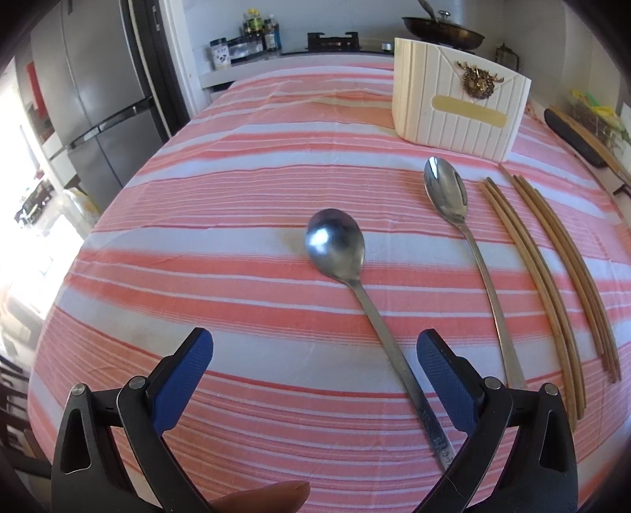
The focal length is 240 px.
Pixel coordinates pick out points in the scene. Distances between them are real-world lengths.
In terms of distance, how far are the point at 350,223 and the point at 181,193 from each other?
7.08 inches

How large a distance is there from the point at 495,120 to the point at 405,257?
214mm

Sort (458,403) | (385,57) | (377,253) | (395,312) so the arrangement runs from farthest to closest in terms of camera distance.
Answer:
(385,57)
(377,253)
(395,312)
(458,403)

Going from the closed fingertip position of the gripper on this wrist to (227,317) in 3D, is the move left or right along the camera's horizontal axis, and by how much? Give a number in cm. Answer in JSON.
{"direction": "left", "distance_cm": 5.0}

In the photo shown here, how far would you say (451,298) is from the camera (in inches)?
5.12

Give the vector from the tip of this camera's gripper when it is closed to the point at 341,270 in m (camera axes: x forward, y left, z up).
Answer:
(0.009, -0.016, 0.030)

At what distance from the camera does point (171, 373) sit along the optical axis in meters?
0.069

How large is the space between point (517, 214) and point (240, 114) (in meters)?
0.412

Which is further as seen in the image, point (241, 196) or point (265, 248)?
point (241, 196)

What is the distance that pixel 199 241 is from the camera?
173 millimetres

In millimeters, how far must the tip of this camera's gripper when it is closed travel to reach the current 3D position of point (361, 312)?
27

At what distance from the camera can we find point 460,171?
206 mm

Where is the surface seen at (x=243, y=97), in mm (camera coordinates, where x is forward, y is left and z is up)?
(419, 148, 348)

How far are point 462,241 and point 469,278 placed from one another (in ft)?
0.105

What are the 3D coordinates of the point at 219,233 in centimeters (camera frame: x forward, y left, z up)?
(17.6, 7.2, 2.2)

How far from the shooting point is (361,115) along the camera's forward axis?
0.293 m

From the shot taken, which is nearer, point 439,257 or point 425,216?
point 439,257

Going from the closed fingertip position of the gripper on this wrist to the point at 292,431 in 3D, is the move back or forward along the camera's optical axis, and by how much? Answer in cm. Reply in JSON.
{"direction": "back", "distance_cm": 3.5}

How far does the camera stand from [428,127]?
0.219 meters

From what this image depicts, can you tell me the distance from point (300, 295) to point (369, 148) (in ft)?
0.594

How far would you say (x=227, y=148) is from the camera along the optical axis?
25.9cm

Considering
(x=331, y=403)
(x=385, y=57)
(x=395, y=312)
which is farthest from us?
(x=385, y=57)

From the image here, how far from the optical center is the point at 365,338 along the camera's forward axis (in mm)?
122

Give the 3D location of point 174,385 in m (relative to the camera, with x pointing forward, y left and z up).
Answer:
(0.068, 0.050, -0.044)

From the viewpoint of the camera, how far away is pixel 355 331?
0.125 meters

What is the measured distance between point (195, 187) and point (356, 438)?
0.248 meters

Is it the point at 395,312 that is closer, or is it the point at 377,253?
the point at 395,312
